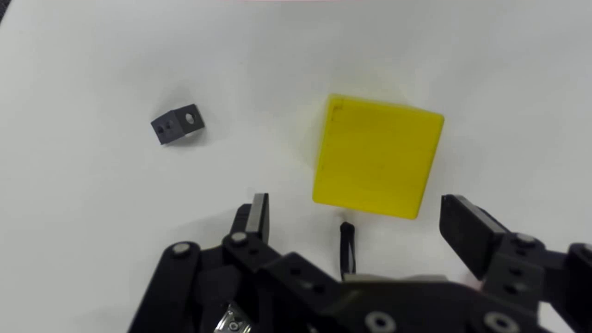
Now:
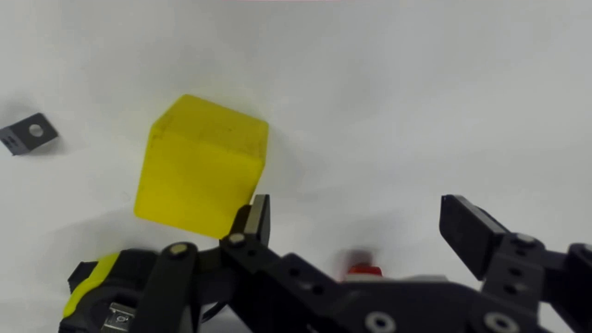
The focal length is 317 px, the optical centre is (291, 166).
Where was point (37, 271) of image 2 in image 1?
[147, 273]
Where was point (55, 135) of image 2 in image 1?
[202, 126]
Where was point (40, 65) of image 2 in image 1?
[204, 60]
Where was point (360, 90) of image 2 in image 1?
[504, 82]
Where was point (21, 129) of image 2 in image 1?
[181, 115]
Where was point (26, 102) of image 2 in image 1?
[184, 94]
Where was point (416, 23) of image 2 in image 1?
[565, 13]
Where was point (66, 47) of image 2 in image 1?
[231, 44]
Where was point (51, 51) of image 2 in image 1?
[217, 47]
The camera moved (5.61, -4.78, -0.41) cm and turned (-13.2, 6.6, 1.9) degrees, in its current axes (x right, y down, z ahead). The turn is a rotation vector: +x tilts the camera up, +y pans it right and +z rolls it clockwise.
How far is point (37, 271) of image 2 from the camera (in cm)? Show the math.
In image 1: (147, 273)
Lens distortion: small
With the camera's turn undone = (147, 273) rotated by (13.2, -6.6, -1.9) degrees = (112, 205)
Parallax in x = 112 − 37 = 75 px
Pixels from centre = 112 − 291 = -179 px
Depth = (focal length × move right − pixels from centre × move ahead) / parallax = (317 × 5.61 − (-179) × (-0.41)) / 75 = (1778.37 − 73.39) / 75 = 1704.98 / 75 = 22.7 cm
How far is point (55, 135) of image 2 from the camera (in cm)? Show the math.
In image 1: (202, 126)
Lens distortion: small
With the camera's turn undone = (202, 126) rotated by (13.2, -6.6, -1.9) degrees = (152, 49)
Parallax in x = 152 − 55 = 97 px
Pixels from centre = 152 − 291 = -139 px
Depth = (focal length × move right − pixels from centre × move ahead) / parallax = (317 × 5.61 − (-139) × (-0.41)) / 97 = (1778.37 − 56.99) / 97 = 1721.38 / 97 = 17.7 cm
